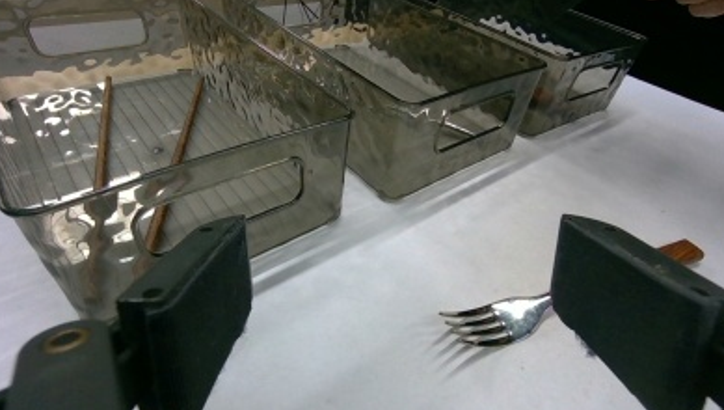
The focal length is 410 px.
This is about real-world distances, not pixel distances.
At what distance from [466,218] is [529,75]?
0.118 meters

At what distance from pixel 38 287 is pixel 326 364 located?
0.152 metres

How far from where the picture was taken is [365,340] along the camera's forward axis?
0.200 meters

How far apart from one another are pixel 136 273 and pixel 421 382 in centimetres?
14.0

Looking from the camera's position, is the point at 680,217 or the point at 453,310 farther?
the point at 680,217

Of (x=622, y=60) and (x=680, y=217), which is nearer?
(x=680, y=217)

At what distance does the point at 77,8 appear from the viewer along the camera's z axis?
32.7cm

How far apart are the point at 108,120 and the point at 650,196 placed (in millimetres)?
438

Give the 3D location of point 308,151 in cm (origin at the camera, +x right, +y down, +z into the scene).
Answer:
(-2.8, -2.8, 21.1)

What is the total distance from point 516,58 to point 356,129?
15.4cm

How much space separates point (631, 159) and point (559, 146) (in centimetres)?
6.7

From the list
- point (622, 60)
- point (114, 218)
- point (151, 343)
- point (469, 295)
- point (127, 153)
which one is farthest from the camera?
point (622, 60)

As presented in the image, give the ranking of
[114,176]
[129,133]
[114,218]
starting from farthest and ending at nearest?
[129,133] > [114,176] > [114,218]

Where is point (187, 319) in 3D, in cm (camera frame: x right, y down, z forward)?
(-2.9, 1.9, 6.8)

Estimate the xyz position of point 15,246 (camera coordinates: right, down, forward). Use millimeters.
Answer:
(-190, 23, 224)

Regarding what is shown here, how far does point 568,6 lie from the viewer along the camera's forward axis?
30.9 centimetres

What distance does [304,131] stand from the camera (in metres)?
0.201

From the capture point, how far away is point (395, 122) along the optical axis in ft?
0.797

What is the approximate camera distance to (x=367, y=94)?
9.94 inches

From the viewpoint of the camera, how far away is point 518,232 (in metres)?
0.274

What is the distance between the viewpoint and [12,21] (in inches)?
12.17

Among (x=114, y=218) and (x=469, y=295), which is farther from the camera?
(x=469, y=295)

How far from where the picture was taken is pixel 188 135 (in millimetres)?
315
